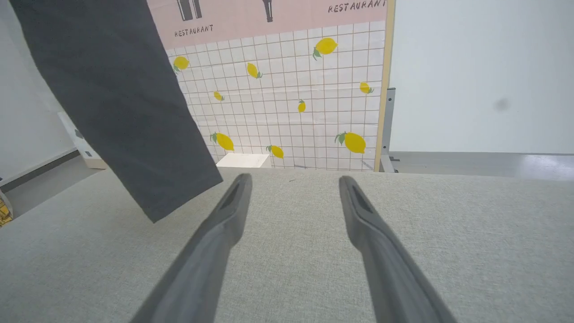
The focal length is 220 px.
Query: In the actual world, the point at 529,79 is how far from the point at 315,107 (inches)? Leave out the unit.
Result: 29.0
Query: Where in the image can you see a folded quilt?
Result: No folded quilt in view.
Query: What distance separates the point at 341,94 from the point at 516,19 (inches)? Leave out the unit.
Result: 23.1
